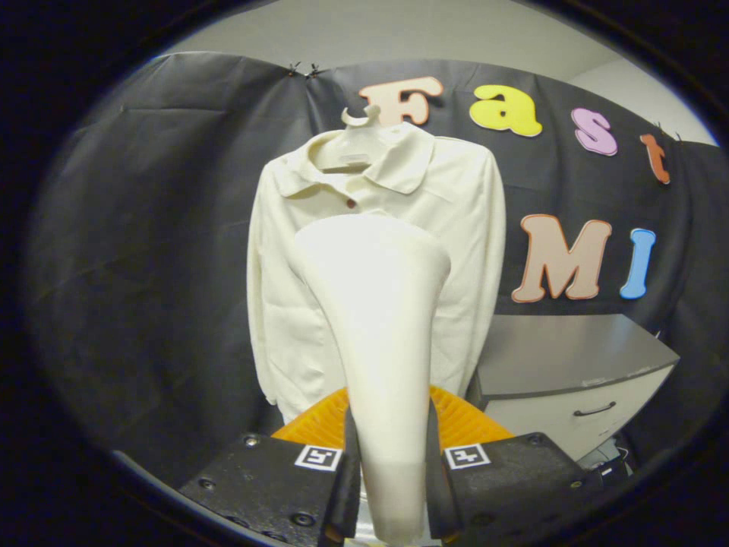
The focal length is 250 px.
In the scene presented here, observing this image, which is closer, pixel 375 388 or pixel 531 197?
pixel 375 388

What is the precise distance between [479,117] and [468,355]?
30.81 inches

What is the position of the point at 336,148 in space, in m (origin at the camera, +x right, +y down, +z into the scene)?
(-0.054, -0.235, 0.353)

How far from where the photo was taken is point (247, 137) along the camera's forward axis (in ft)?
1.862

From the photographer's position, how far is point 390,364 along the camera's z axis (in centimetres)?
10.1

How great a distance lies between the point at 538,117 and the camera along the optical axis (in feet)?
1.571

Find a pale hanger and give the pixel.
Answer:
[354,121]

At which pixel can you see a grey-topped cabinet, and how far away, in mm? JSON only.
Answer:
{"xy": [574, 365], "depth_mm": 291}

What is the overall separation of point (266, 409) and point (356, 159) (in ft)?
2.680

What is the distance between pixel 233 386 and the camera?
0.562 m

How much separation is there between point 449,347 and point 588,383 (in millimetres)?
272

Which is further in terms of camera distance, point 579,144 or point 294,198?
point 579,144

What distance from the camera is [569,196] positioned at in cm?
52.0

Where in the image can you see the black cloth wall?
[149,229]

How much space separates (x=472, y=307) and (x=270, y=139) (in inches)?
30.86

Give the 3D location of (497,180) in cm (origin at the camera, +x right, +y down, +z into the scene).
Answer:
(19.7, -16.7, 30.8)

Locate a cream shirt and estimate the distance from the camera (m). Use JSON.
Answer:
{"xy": [467, 229], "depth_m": 0.307}

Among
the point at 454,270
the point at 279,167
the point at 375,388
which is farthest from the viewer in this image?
the point at 279,167

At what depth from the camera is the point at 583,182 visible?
48.6 centimetres

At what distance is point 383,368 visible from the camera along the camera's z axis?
3.94 inches

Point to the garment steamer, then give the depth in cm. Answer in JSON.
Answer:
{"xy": [377, 334], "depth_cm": 10.6}

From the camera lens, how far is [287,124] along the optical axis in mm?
666
